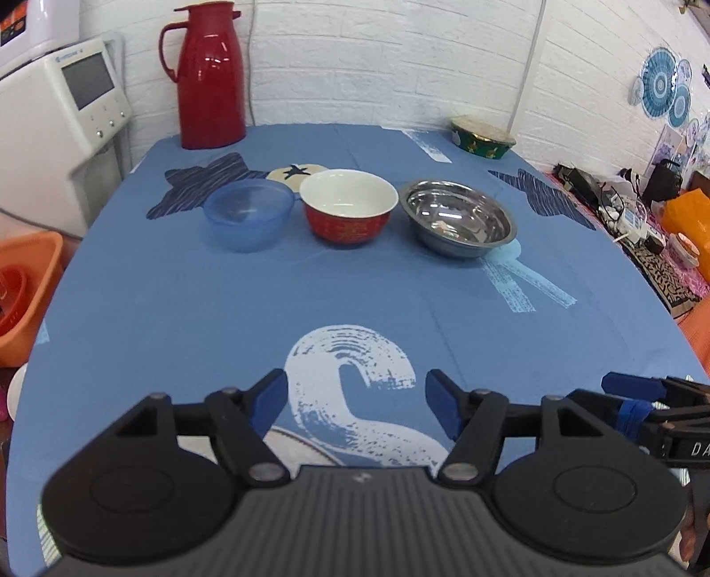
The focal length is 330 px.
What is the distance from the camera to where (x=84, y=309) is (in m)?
0.250

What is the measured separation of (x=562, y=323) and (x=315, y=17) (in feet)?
2.295

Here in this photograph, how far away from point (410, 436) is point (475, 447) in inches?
6.73

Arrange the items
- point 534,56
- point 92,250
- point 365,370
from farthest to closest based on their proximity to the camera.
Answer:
point 534,56, point 92,250, point 365,370

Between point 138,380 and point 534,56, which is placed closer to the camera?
point 138,380

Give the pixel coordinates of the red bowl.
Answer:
[349, 207]

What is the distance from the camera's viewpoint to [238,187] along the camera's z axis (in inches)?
14.06

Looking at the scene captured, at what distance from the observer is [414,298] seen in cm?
32.5

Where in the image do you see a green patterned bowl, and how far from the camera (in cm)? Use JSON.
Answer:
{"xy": [483, 138], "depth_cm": 62.5}

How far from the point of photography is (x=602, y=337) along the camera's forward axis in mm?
322

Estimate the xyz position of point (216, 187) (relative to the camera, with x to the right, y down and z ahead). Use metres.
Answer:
(-0.219, -0.156, 0.429)

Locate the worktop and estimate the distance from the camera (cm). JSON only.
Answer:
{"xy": [178, 311], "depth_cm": 27.2}

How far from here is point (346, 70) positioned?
59.9 centimetres

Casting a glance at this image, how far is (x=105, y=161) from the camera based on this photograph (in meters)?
0.506

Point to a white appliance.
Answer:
[53,116]

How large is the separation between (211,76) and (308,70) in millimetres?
219

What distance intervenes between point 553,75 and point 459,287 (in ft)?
2.626

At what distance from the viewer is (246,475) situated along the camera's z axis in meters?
0.057

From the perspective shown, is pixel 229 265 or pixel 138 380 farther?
pixel 229 265

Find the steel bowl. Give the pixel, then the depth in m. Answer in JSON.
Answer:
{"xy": [458, 218], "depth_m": 0.408}

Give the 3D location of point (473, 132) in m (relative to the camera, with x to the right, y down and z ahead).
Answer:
(0.230, -0.352, 0.632)

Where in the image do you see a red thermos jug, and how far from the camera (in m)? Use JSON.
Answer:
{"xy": [209, 76], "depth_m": 0.447}

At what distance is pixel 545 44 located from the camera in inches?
23.16
